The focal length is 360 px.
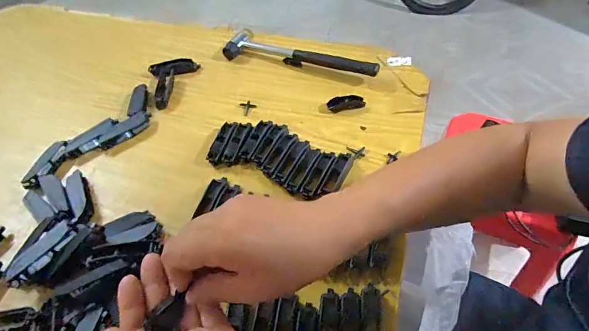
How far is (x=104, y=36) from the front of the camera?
643 millimetres

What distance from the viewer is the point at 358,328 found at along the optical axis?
0.313 metres

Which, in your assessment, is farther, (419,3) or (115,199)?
(419,3)

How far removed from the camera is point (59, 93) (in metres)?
0.561

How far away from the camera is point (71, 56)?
61.7 centimetres

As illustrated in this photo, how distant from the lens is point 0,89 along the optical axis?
56.8 centimetres

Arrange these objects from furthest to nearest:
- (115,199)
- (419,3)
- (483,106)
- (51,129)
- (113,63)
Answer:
(419,3)
(483,106)
(113,63)
(51,129)
(115,199)

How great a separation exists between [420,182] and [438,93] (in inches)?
71.86

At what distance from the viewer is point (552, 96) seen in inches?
70.56

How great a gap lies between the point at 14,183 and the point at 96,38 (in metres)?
0.315

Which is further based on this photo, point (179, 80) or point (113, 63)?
point (113, 63)

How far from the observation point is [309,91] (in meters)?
0.521

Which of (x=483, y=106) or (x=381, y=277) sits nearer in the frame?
(x=381, y=277)

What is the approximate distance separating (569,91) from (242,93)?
198.2cm

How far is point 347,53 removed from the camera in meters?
0.575

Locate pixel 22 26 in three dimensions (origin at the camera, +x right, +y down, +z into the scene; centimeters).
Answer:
(-49.3, -25.2, 65.7)

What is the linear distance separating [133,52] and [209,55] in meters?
0.137

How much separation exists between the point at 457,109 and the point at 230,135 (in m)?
1.747

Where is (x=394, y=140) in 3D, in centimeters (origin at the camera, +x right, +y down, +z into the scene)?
(12.5, -3.2, 45.3)

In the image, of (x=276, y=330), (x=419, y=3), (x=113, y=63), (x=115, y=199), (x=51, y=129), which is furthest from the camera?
(x=419, y=3)

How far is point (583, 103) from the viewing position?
70.89 inches

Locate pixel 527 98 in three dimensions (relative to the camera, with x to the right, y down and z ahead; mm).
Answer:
(1191, -341, 1848)

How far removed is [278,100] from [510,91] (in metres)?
1.800
